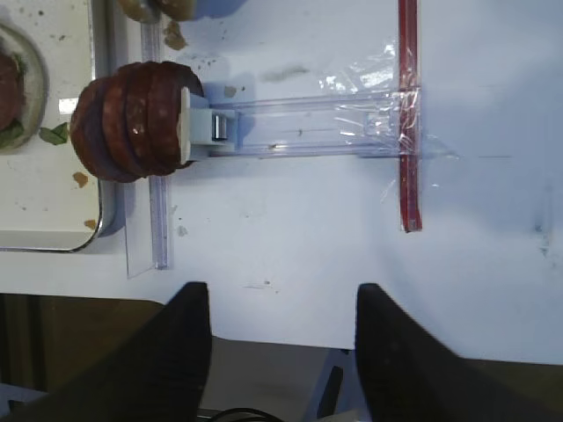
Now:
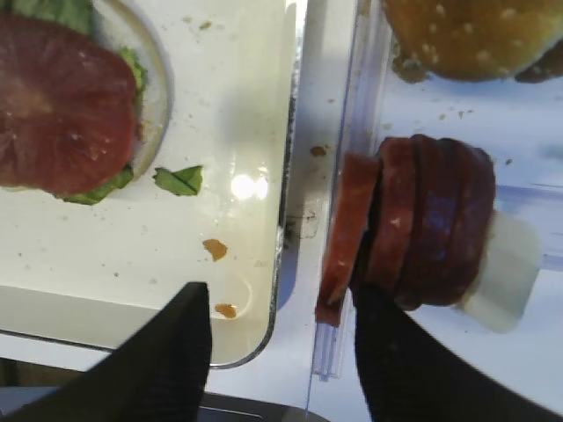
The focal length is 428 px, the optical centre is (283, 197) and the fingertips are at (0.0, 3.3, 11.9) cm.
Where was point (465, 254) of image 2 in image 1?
[159, 114]
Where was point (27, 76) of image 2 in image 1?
out of view
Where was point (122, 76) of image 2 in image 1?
[8, 65]
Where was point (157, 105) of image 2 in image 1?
[33, 84]
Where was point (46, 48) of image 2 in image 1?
out of view
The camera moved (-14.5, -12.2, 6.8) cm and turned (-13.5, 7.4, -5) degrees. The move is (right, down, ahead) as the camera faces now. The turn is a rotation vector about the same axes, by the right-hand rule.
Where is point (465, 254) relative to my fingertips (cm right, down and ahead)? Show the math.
In image 1: (159, 114)
Lens distortion: small
Corrected for the turn = (159, 114) rotated by (13.5, -7.4, 5) degrees = (96, -20)
Parallax in x = 96 - 465 = -369 px
Pixels from centre = 96 - 283 = -187 px
Depth = (focal length · move right - pixels from centre · move ahead) / parallax = (428 · (-14.5) - (-187) · 6.8) / (-369) = (-6206 - (-1271.6)) / (-369) = -4934.4 / (-369) = 13.4 cm
Right of the camera = (x - centre x) · depth / focal length = (465 - 283) · 13.4 / 428 = 5.7 cm
Down from the camera = (y - centre y) · depth / focal length = (254 - 197) · 13.4 / 428 = 1.8 cm
Offset = (right, down, depth) - fingertips = (5.7, 1.8, 13.4) - (0.0, 3.3, 11.9) = (5.7, -1.5, 1.5) cm
Between the fingers? no
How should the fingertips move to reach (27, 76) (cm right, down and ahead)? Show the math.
In image 1: out of view, so can't triangulate
Estimated depth ≈ 15.4 cm
Right of the camera = (x - centre x) · depth / focal length = (27 - 283) · 15.4 / 428 = -9.2 cm
Down from the camera = (y - centre y) · depth / focal length = (76 - 197) · 15.4 / 428 = -4.4 cm
Offset = (right, down, depth) - fingertips = (-9.2, -4.4, 15.4) - (0.0, 3.3, 11.9) = (-9.2, -7.7, 3.5) cm
Between the fingers? no
